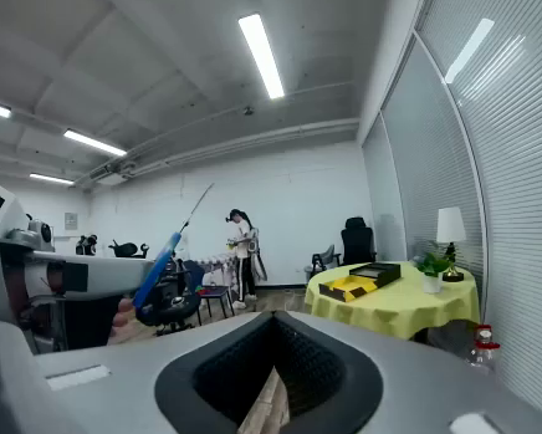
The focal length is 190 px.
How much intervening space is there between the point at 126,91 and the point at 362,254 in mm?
5028

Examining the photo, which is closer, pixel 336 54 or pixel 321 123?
pixel 336 54

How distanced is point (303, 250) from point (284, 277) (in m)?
0.63

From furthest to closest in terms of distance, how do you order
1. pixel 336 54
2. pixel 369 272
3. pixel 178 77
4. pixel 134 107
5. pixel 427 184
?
pixel 134 107, pixel 178 77, pixel 336 54, pixel 427 184, pixel 369 272

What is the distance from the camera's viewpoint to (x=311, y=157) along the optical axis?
3.38 meters

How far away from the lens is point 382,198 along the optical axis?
7.580 ft

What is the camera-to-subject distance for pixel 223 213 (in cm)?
375.6

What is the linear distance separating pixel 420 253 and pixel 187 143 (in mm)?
4677

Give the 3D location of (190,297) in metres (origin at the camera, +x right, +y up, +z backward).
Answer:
(-0.866, -0.873, -1.858)

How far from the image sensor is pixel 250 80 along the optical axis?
289.0cm

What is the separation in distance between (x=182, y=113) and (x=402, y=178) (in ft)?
13.55

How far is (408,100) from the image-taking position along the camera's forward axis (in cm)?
123.6

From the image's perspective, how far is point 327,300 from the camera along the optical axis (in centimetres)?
84.2

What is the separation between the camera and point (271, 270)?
11.213ft

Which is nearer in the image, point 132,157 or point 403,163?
point 403,163

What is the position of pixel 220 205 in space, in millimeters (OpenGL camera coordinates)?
(-1036, 229, -3790)

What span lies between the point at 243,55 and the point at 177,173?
115.87 inches

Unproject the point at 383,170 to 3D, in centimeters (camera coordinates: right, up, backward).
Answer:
(142.5, 58.4, -213.2)

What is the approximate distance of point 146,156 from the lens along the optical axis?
4.33 metres

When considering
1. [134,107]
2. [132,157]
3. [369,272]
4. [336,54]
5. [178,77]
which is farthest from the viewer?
[132,157]

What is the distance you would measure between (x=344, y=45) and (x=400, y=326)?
3128 mm

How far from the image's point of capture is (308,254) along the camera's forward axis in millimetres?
3268
